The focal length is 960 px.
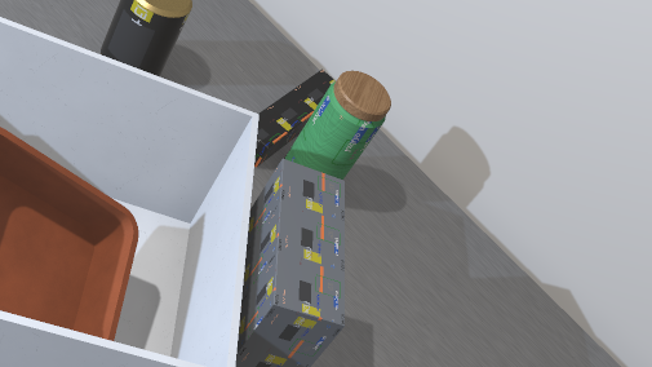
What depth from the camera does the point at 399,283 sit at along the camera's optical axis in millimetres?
1111

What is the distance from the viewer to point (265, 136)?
3.662 ft

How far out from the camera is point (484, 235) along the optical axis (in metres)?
1.242

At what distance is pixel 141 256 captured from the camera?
0.964 meters

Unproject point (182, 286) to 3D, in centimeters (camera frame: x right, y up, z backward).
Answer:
(-14.1, -10.1, -95.5)

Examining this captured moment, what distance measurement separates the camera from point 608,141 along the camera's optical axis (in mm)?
1135

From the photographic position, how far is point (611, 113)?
112.1 centimetres

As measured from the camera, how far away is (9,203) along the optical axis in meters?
0.826

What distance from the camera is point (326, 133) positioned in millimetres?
1064

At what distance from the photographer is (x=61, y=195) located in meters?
0.844

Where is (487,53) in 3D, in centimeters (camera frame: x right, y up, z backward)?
(20.0, 16.0, -119.0)
